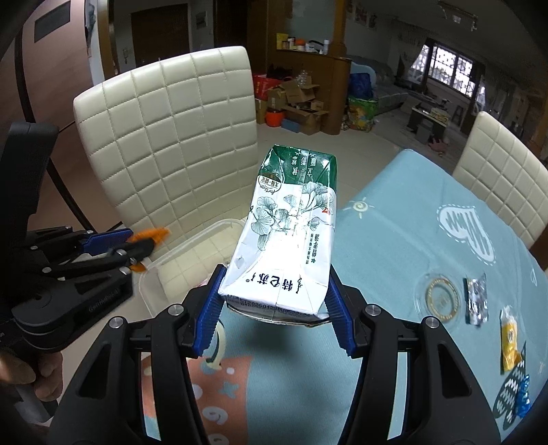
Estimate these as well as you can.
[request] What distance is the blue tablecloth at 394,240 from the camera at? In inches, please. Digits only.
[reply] 10.0
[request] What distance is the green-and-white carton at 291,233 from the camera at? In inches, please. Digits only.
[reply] 4.4
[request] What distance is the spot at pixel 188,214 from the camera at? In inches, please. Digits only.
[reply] 20.6
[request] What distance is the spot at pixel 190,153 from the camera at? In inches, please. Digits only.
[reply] 17.0
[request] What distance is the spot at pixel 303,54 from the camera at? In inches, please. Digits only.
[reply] 66.2
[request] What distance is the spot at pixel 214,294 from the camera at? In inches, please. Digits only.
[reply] 3.5
